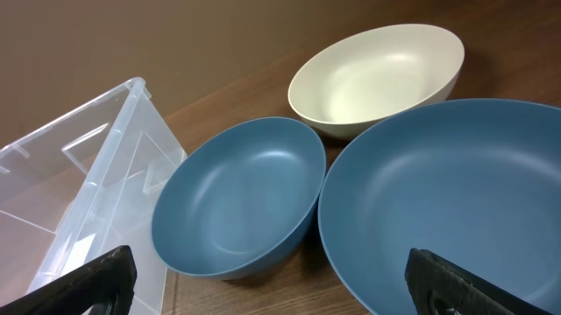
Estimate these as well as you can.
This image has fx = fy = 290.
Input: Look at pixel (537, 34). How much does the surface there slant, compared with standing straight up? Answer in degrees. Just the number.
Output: 90
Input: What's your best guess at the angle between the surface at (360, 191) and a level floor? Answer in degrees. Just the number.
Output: 60
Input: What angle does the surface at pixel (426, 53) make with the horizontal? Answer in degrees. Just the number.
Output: 67
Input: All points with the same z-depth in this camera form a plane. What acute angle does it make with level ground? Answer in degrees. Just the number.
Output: 51
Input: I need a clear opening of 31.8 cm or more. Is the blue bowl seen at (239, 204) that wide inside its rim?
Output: No
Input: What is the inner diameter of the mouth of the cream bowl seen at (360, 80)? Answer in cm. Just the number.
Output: 19.1
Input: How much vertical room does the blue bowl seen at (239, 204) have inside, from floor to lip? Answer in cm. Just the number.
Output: 4.7
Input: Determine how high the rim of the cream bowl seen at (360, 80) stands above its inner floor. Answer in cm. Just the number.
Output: 4.7
